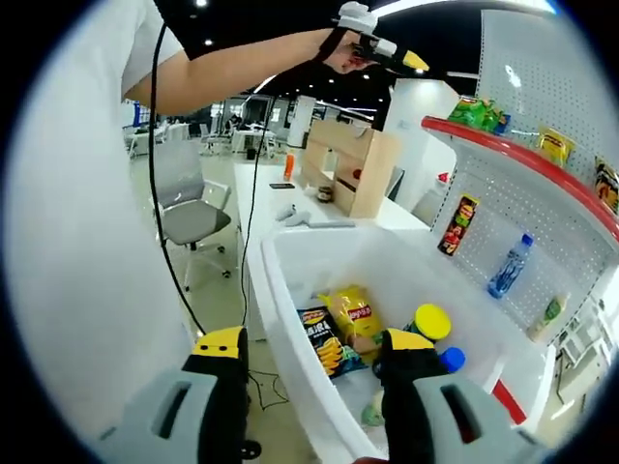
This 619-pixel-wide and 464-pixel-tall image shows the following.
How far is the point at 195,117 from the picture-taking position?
4.494 meters

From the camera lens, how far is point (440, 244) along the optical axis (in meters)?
0.602

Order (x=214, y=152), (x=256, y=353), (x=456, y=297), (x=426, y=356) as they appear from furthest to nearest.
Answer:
(x=214, y=152) > (x=256, y=353) > (x=456, y=297) > (x=426, y=356)

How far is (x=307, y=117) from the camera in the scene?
546.4 centimetres

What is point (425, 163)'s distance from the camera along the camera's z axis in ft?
8.709

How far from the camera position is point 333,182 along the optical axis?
1203 mm

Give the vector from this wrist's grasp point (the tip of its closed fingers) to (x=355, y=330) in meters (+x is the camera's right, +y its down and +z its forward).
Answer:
(0.065, 0.152, 0.264)

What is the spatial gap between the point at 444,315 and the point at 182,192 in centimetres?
163.3

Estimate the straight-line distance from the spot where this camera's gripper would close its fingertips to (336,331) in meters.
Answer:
0.305

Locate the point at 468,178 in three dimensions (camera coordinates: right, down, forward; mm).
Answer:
(547, -198, 584)

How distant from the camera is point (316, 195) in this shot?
122.4 centimetres

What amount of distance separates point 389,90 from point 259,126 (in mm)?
3897

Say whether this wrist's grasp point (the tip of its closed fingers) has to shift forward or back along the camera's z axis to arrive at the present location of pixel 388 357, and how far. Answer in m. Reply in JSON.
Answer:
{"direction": "back", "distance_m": 0.051}

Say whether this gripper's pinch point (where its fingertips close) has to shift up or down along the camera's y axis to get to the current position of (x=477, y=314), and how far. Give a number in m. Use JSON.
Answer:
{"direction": "down", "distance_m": 0.093}

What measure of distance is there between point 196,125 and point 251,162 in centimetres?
249.5

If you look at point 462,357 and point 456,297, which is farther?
point 456,297

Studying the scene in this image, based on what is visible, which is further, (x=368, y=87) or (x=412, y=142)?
(x=368, y=87)

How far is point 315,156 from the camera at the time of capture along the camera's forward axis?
1.421m

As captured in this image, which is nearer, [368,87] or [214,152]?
[368,87]

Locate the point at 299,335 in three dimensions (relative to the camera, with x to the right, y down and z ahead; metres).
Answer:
(-0.021, 0.109, 0.194)

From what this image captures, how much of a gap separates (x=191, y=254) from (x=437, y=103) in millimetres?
3558

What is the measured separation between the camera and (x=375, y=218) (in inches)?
45.25

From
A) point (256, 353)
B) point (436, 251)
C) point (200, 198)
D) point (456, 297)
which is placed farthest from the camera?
point (200, 198)

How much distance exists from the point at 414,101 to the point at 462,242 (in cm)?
309.4

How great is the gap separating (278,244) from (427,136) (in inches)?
122.58

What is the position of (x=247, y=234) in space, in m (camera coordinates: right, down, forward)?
(-0.271, 0.008, 0.733)

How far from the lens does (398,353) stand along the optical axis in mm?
75
